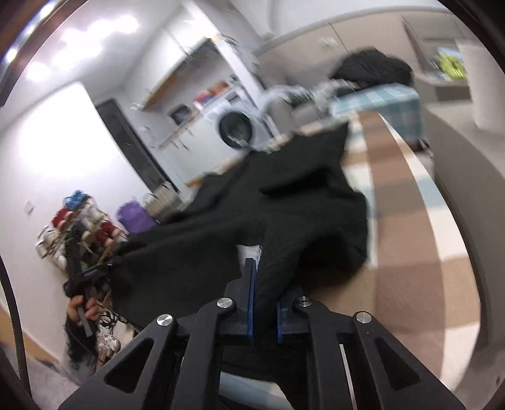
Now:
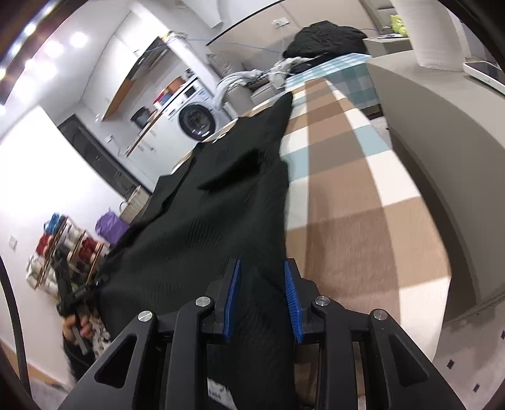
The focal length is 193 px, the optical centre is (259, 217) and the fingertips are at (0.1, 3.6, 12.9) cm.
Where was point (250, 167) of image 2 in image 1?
[314, 181]
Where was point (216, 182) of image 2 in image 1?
[278, 188]
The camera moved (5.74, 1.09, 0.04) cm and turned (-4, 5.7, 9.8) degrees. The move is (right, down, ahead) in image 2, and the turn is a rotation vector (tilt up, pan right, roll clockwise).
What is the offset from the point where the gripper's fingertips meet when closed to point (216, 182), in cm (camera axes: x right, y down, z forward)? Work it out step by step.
Match in image 1: (278, 188)
Lens distortion: small
Corrected for the turn = (278, 188) rotated by (4, -5.7, -9.8) degrees = (253, 173)
Parallax in x = 253 - 216 = 37 px
Pixels from centre = 253 - 259 = -6 px
Depth = (focal length · move right - pixels from centre · move ahead) / parallax = (193 · 5.74 - (-6) · 0.04) / 37 = (1107.82 - (-0.24)) / 37 = 1108.06 / 37 = 29.9 cm
Right of the camera ≈ -6.9 cm
Down from the camera ≈ -5.7 cm
From the fingertips = (right, down, depth) - fingertips = (-6.9, -5.7, 29.9) - (0.1, 3.6, 12.9) = (-7.0, -9.3, 17.0) cm
Would closing now pinch that exact spot? no
